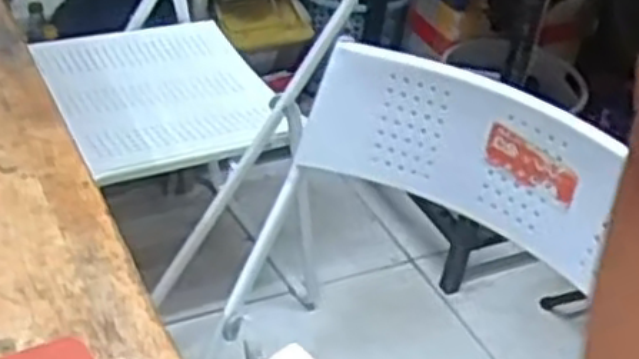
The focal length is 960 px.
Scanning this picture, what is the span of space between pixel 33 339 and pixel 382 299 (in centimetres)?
111.4

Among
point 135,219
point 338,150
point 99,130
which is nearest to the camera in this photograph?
point 338,150

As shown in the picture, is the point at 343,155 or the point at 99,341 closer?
the point at 99,341

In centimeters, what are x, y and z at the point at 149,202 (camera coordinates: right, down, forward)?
(-31.9, 4.3, 179.3)

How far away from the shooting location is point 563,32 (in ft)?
6.54

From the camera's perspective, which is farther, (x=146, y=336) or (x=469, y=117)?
(x=469, y=117)

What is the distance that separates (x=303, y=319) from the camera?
1688 mm

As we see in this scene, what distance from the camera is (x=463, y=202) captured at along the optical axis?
0.93 meters

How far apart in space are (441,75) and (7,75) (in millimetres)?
423

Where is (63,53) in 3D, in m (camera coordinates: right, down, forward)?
(-0.390, -0.192, 1.446)

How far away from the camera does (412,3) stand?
1865 millimetres

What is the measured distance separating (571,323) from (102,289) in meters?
1.18

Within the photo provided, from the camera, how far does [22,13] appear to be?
1730 mm

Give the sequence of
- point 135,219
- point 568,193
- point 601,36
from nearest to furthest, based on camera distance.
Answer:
point 568,193 → point 135,219 → point 601,36

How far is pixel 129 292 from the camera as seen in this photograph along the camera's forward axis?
741 mm

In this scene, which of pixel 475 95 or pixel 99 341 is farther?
pixel 475 95

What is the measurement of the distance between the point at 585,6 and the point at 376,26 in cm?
43.5

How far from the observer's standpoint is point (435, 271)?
1.81 metres

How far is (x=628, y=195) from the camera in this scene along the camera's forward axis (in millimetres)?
385

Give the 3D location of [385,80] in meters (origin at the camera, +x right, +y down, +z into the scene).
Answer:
(0.062, -0.094, 0.918)

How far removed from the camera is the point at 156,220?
176.4cm

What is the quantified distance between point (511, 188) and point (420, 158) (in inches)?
3.64

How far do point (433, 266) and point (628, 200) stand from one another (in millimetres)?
1443
